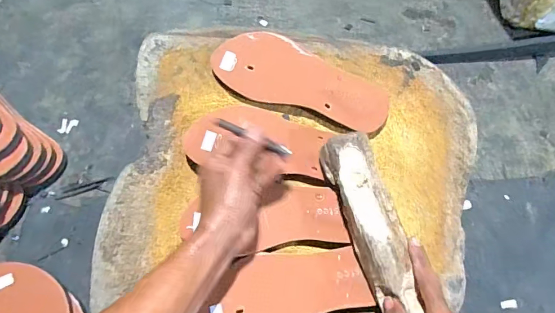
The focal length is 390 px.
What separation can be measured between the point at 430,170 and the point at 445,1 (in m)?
0.386

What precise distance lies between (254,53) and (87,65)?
1.070ft

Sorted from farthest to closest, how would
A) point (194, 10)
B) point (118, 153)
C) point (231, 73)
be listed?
point (194, 10)
point (118, 153)
point (231, 73)

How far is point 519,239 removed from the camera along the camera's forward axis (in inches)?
21.63

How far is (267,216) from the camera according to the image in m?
0.476

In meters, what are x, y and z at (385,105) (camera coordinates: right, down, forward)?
(0.152, -0.071, 0.533)

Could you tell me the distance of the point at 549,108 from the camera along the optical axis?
63.4 cm

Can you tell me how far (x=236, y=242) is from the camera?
411mm

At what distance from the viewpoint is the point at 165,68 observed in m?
0.528

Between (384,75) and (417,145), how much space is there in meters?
0.109

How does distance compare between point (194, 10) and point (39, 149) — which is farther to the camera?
point (194, 10)

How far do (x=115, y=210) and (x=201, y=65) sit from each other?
0.218 metres

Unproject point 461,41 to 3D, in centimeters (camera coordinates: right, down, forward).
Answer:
(32.7, -20.3, 66.5)

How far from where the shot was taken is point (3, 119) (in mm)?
517

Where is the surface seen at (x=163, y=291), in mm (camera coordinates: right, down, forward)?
(-100, 119, 353)

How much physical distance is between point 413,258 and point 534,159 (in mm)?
355

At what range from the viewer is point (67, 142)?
1.964 ft

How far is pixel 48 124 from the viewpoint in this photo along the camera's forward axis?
2.012 ft

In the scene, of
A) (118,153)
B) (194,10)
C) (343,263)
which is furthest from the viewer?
(194,10)

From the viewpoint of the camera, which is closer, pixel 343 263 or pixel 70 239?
pixel 343 263

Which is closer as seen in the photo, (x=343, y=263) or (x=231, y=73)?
(x=343, y=263)

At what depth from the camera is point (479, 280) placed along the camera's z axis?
1.746ft

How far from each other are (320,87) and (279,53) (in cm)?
7.2
